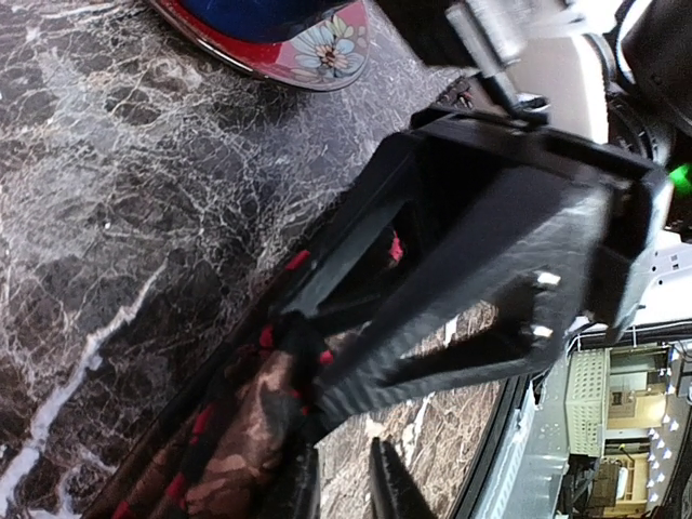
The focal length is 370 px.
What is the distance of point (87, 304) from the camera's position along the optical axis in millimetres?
87

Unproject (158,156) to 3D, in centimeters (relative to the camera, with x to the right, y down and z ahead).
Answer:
(-5.9, -3.5, 11.0)

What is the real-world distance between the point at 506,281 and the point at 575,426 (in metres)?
0.763

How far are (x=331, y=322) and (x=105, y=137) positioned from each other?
3.60 inches

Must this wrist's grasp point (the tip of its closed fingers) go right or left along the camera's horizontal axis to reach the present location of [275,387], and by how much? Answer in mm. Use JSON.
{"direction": "left", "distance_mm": 18}

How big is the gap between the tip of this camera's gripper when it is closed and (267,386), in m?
0.031

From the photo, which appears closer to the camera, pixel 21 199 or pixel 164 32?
pixel 21 199

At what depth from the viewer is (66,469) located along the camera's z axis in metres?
0.072

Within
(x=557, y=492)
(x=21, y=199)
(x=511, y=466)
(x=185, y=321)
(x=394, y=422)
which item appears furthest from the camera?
(x=557, y=492)

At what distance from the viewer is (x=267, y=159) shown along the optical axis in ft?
0.479

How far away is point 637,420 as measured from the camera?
393.2 centimetres

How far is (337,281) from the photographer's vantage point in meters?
0.110

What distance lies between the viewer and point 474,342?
0.105 meters

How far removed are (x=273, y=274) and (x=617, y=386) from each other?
6624 millimetres

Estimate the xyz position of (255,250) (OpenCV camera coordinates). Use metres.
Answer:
(-0.030, -0.004, 0.135)

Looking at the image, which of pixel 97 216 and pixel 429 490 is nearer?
pixel 97 216

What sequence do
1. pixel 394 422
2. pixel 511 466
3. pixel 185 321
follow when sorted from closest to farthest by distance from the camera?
pixel 185 321 < pixel 394 422 < pixel 511 466

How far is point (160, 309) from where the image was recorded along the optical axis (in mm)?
104

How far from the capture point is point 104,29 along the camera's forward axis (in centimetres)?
9.5

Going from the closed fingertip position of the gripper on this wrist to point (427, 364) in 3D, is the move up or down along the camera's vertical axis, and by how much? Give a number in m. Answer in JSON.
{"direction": "up", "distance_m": 0.025}

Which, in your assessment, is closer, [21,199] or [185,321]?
[21,199]

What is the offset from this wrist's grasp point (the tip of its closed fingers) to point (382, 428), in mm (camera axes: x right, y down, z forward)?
(21, 32, 83)

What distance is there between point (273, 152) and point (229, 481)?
0.123 m

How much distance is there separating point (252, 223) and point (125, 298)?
0.183 feet

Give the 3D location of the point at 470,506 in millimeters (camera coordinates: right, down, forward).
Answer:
(111, 203, 248)

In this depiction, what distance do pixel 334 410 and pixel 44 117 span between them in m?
0.119

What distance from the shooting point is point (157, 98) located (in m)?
0.111
